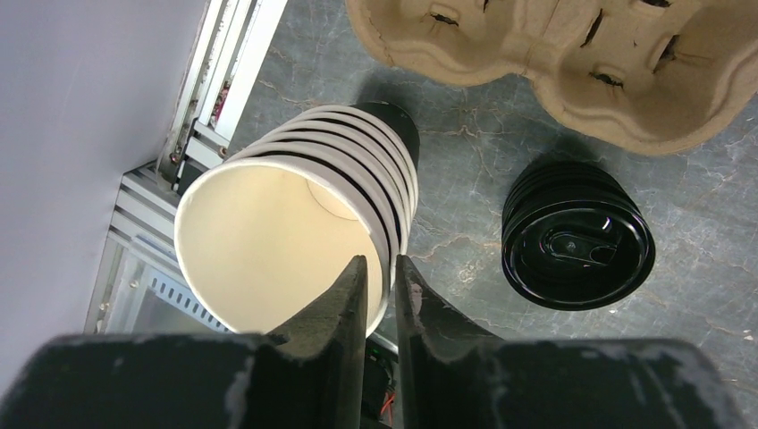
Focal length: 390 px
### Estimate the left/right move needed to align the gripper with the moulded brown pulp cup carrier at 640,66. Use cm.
15.7cm to the right, roughly.

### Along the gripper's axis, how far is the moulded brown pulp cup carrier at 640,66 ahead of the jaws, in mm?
Estimated 135mm.

